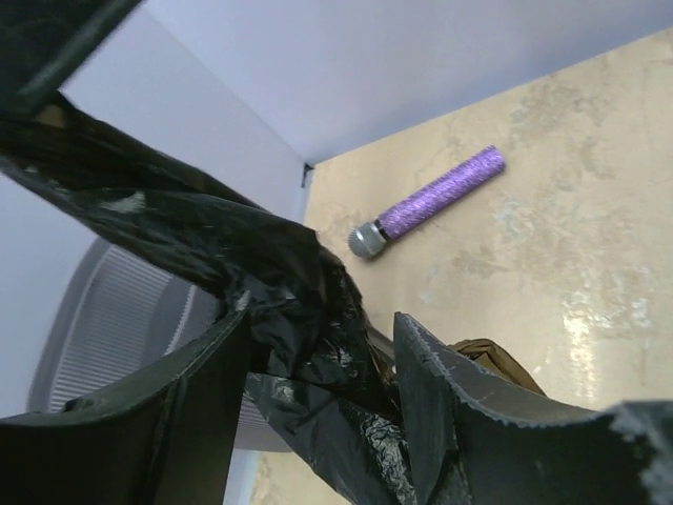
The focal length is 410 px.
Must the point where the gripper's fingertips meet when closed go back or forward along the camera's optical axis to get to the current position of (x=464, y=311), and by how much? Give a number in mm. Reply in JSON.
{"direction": "forward", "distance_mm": 346}

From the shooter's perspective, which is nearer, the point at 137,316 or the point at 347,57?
the point at 137,316

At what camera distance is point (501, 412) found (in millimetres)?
66

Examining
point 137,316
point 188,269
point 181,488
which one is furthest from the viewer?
point 137,316

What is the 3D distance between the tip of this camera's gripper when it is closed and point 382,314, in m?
0.42

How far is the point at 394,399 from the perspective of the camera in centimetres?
15.9

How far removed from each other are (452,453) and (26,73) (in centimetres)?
12.1

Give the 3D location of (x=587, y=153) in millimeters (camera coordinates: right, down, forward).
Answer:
(298, -125, 495)

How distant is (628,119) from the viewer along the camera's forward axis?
0.48 m

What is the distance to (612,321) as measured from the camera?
399mm

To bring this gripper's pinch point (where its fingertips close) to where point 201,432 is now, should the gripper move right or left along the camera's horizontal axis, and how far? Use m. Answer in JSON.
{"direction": "left", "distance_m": 0.025}

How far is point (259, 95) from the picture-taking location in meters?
0.72

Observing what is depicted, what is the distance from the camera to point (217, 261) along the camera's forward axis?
127 millimetres

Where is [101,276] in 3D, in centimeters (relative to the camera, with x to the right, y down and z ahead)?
(-29.0, 2.4, 48.7)

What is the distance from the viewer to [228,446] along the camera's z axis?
0.387ft

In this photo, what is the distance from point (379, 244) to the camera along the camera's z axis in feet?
1.93

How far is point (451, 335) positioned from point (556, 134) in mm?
298

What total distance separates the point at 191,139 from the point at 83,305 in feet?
0.99

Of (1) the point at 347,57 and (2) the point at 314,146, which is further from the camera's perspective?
(2) the point at 314,146

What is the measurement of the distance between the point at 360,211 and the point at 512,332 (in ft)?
1.06

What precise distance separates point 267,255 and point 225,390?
0.04 m

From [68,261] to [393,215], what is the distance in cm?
41.1

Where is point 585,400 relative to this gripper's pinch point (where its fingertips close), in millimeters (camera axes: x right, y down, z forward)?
(236, 112, 234)

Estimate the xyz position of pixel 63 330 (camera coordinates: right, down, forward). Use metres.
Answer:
(-0.303, 0.081, 0.440)

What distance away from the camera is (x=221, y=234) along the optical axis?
0.12 meters

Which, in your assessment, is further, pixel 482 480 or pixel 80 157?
pixel 80 157

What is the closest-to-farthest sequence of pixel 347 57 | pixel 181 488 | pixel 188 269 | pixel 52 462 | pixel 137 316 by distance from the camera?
pixel 52 462, pixel 181 488, pixel 188 269, pixel 137 316, pixel 347 57
